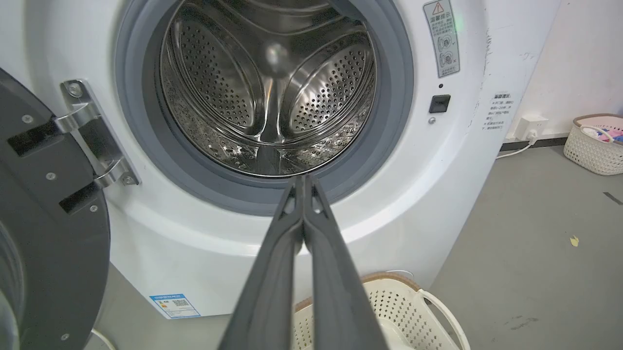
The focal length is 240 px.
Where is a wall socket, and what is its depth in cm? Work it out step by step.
Location: (533, 122)
Opposite edges: (525, 140), (536, 114)
Span in the image = √((536 - 525)² + (140 - 114)²) = 28 px
Real span ≈ 10.6 cm
Distance = focal length · real span / span in the image = 240 · 10.6 / 28 = 90.9 cm
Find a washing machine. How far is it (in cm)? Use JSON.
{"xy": [182, 101], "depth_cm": 35.9}
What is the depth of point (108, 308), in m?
0.58
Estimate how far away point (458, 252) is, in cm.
64.5
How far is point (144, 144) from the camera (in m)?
0.29
